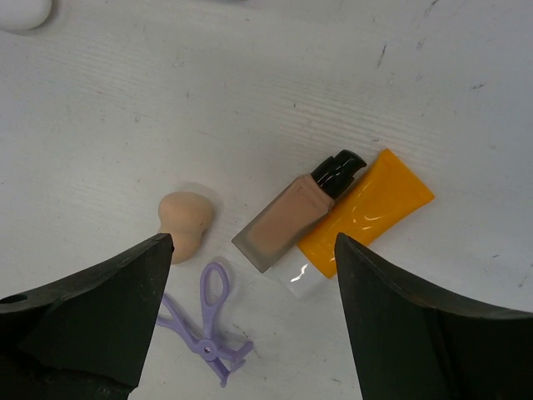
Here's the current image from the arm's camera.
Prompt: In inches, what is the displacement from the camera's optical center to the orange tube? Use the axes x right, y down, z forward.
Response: 3.1, -0.3, 8.3

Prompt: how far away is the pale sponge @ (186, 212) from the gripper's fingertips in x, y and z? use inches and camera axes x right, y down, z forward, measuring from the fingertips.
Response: -1.9, -0.5, 3.0

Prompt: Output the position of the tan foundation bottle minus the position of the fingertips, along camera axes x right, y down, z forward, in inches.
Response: 1.2, -0.7, 2.4

